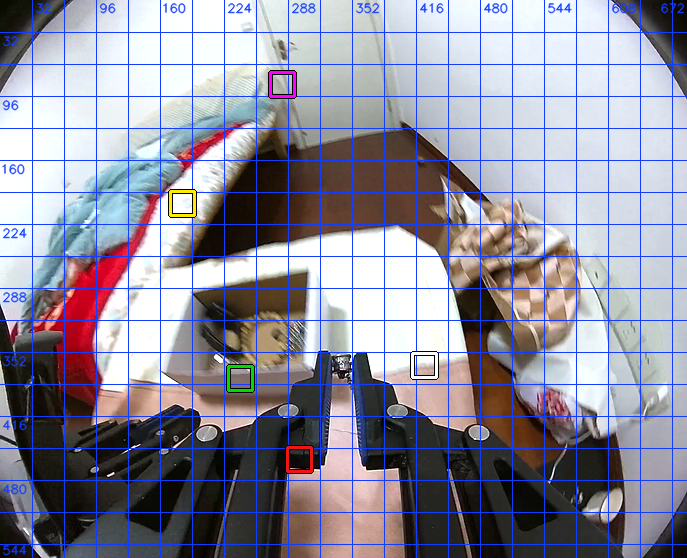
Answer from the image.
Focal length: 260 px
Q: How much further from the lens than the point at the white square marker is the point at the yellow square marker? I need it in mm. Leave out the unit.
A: 421
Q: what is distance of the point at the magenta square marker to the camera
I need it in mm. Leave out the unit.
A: 1585
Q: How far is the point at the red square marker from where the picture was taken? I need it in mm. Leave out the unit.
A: 62
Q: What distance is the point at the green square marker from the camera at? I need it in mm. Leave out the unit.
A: 230
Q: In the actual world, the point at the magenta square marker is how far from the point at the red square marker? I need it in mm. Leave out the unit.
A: 2316
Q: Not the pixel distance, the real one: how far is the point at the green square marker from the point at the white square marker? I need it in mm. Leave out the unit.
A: 186
